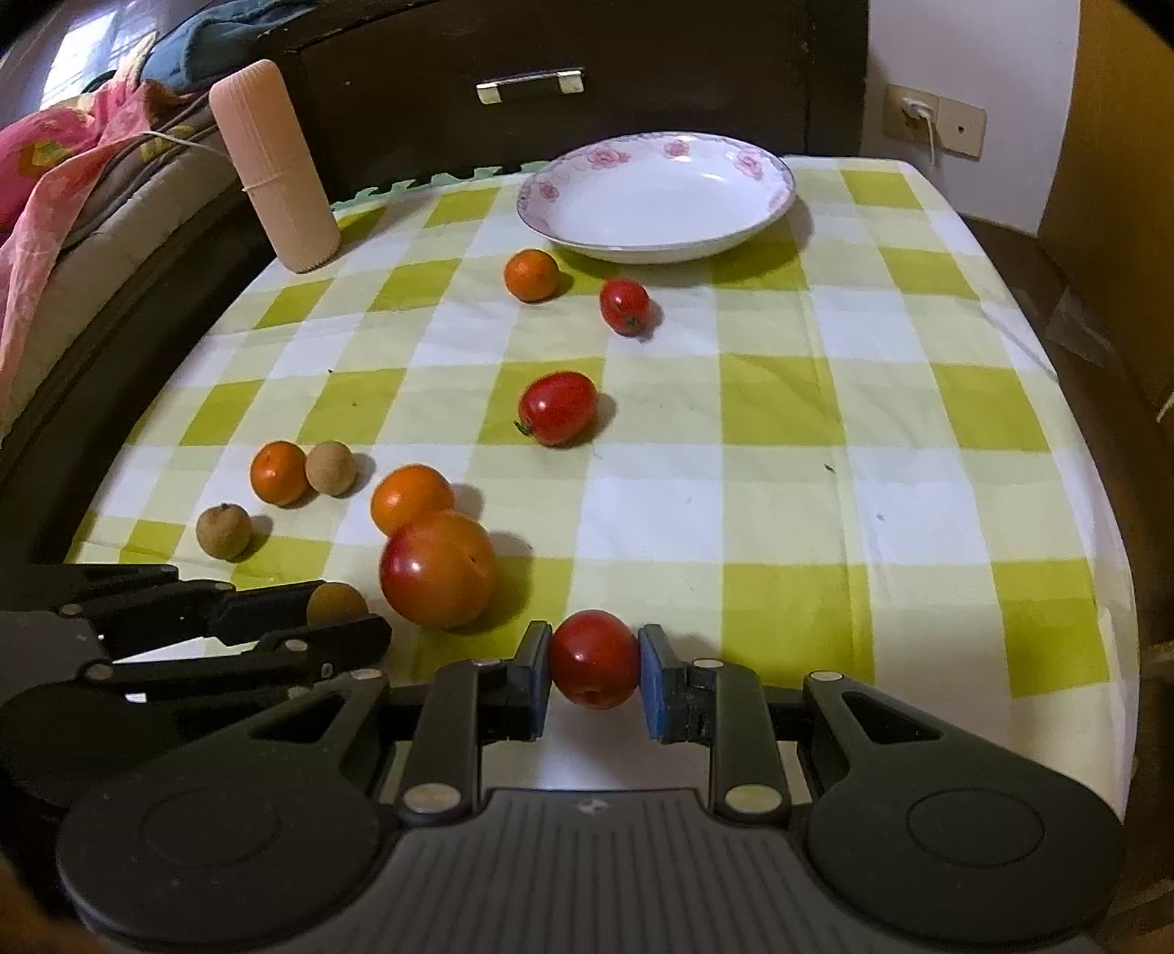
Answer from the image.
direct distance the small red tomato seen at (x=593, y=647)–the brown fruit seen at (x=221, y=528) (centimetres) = 19.5
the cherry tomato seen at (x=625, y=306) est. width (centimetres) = 2.5
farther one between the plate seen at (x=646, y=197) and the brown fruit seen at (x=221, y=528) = plate
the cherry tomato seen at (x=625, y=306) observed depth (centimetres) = 26.2
